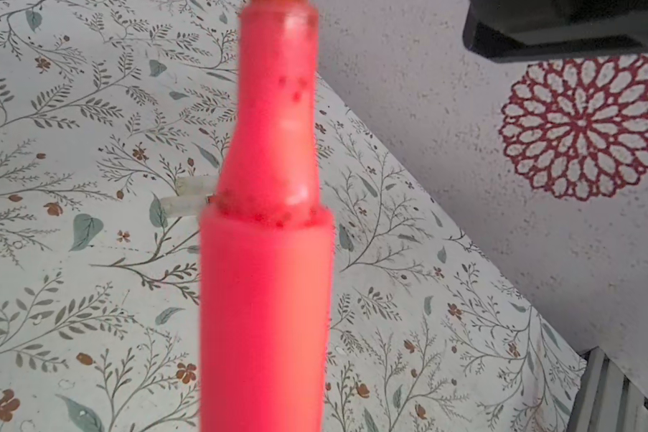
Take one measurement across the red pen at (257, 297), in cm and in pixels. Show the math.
True size ≈ 1.4 cm
Endpoints: (201, 297), (329, 298)
Apparent size = √((329 − 201)² + (298 − 297)²) = 128 px
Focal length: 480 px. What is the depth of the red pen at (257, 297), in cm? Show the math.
Distance = focal length × true size ÷ apparent size = 480 × 1.4 ÷ 128 = 5.2 cm
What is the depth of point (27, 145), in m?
0.354
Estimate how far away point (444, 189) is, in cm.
66.2
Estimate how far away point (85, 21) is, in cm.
48.5
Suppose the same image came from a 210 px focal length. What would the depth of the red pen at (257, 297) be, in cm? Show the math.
Distance = focal length × true size ÷ apparent size = 210 × 1.4 ÷ 128 = 2.3 cm
